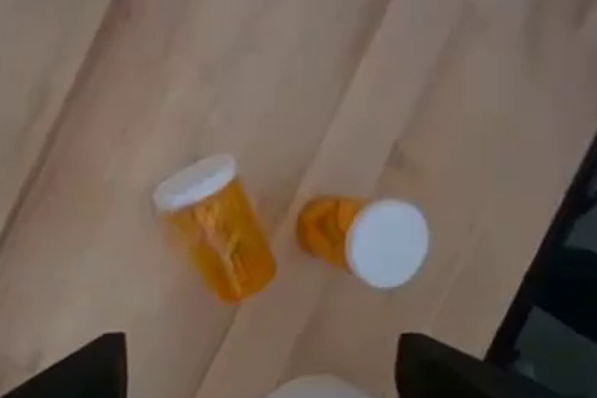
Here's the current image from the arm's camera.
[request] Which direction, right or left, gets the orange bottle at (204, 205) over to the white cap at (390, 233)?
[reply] Right.
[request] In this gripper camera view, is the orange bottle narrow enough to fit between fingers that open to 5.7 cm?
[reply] Yes.
